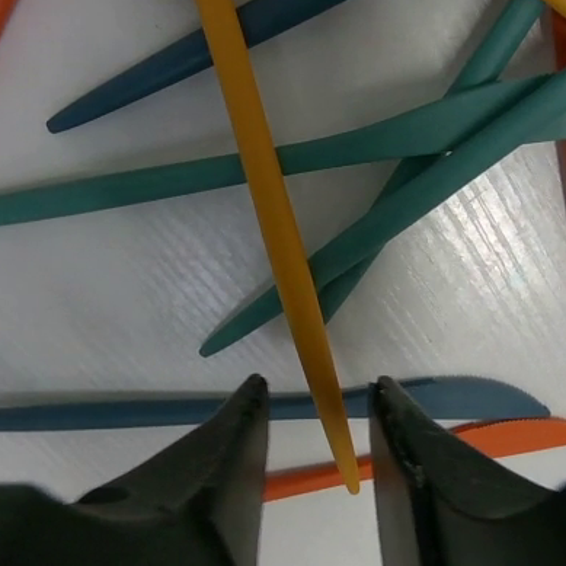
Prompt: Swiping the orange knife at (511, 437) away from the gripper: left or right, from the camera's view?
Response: Right.

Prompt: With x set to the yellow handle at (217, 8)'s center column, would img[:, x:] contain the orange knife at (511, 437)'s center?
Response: Yes.

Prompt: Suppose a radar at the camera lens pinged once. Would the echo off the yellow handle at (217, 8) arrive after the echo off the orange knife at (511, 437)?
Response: No.

